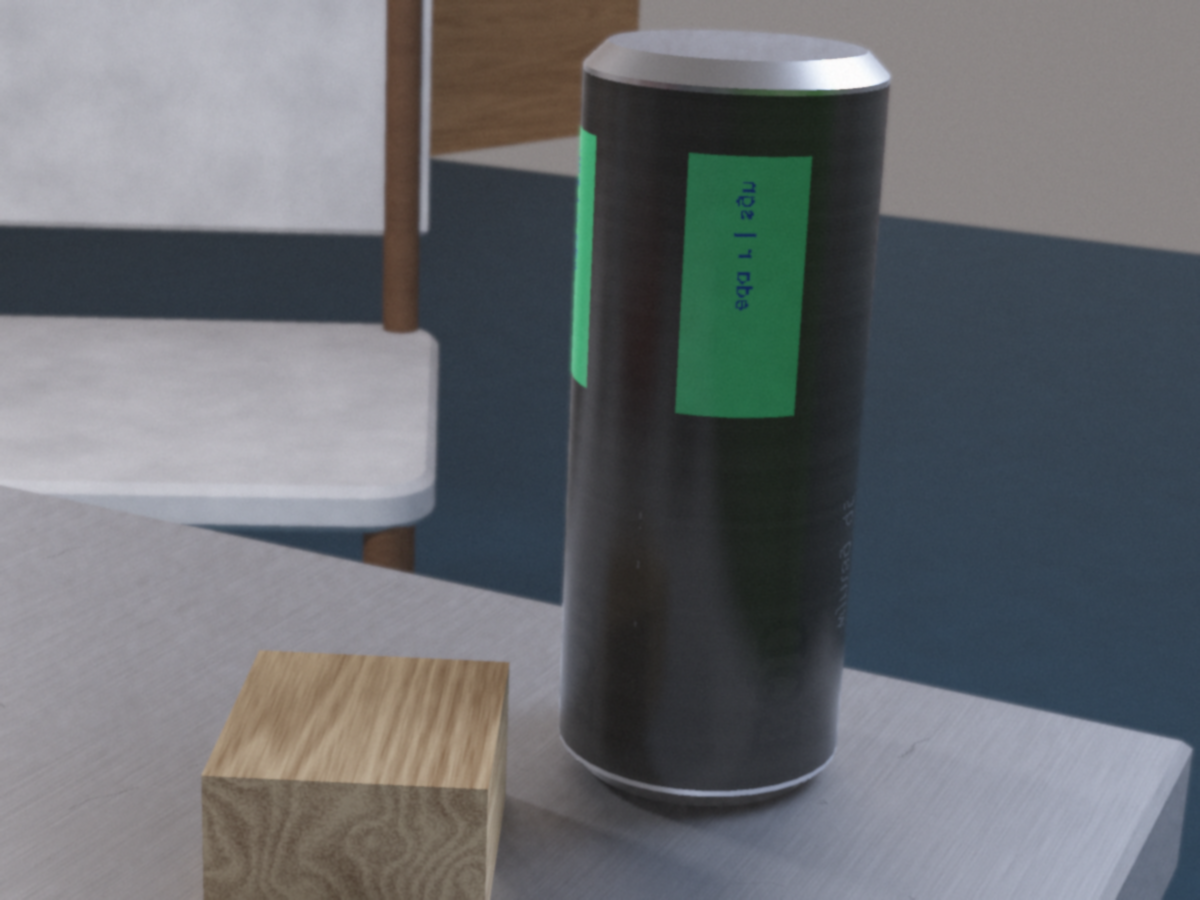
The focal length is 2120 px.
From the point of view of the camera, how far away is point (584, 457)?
1.231ft

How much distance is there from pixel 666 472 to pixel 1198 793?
68.48 inches

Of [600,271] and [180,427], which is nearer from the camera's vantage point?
[600,271]

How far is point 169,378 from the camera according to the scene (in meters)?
1.51

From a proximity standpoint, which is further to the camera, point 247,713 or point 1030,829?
point 1030,829

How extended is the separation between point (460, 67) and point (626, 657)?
4.93 meters

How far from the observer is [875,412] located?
124.97 inches

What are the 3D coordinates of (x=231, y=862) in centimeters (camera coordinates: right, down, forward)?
(-5.8, 6.5, 33.4)

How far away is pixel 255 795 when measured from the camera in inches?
13.03

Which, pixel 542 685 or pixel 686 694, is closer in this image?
pixel 686 694

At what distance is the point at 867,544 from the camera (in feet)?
8.56

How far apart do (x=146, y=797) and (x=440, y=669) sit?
0.191 ft

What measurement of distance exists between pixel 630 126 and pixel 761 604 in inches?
3.38

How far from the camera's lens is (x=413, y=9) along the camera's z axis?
159.1cm

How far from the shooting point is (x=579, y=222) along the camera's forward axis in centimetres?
37.0

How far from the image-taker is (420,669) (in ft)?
1.22

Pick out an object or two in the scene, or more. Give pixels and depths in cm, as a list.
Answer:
- block [358, 780]: 33.1 cm

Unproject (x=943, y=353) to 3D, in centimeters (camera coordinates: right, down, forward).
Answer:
(57.3, -16.1, 353.2)
